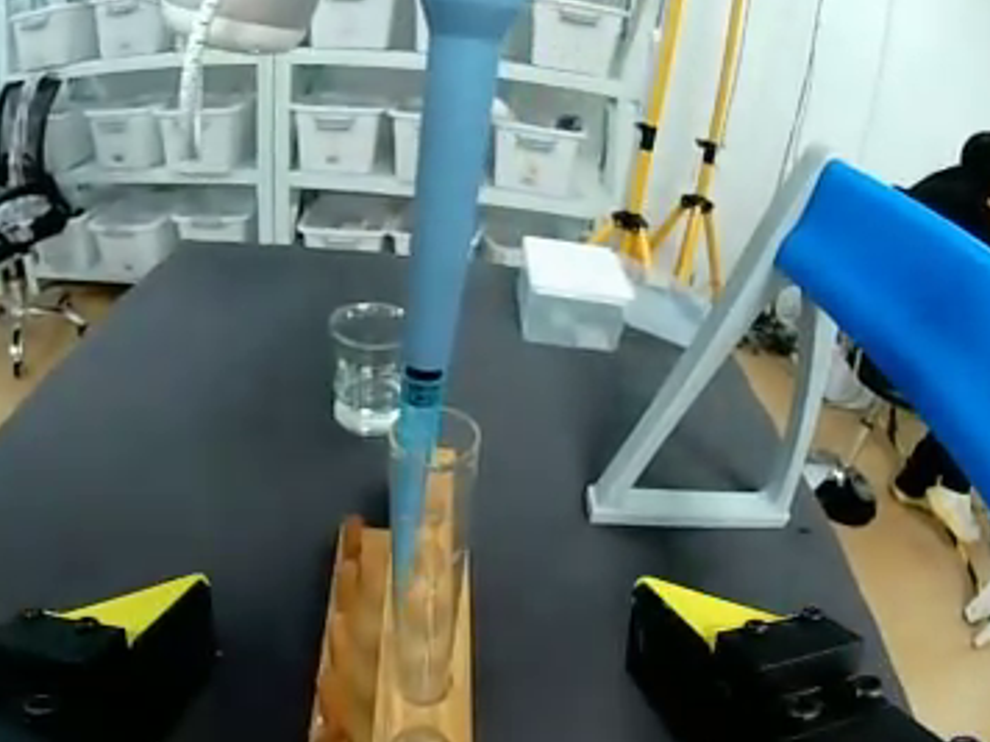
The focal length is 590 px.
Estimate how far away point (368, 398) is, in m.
0.424
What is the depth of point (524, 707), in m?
0.269
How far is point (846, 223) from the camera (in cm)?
21.7
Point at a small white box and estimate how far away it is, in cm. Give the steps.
Position in the image: (577, 293)
Edge pixels: (517, 288), (630, 303)
Span in the image = sqrt((630 - 517)^2 + (303 - 288)^2) = 114 px
Real span: about 11.3 cm
Depth = focal length * real span / span in the image = 590 * 11.3 / 114 = 58.5 cm
